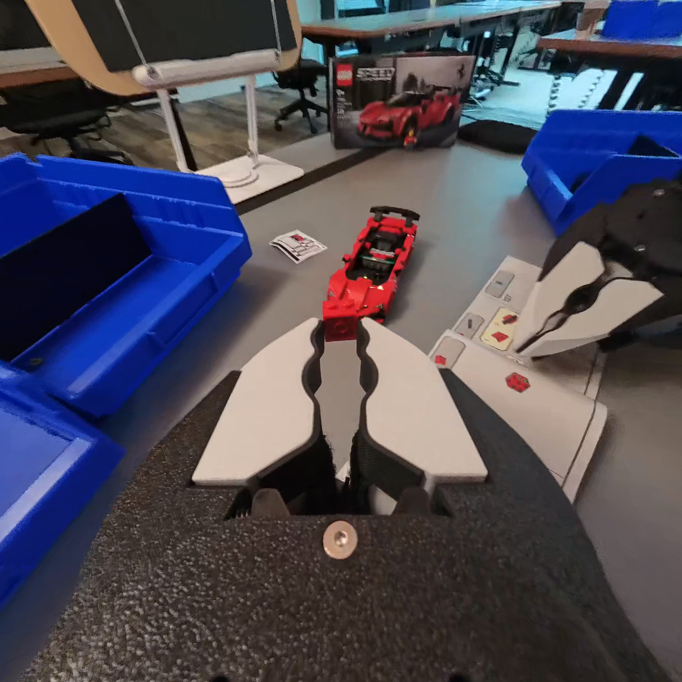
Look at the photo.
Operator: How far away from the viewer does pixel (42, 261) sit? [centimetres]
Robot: 26.1 cm
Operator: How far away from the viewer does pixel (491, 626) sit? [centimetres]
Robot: 4.0 cm
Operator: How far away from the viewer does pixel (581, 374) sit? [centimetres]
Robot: 25.2 cm
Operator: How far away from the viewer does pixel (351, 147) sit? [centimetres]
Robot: 62.8 cm
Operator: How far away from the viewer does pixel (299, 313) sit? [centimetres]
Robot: 30.6 cm
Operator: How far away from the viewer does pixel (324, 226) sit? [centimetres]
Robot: 41.9 cm
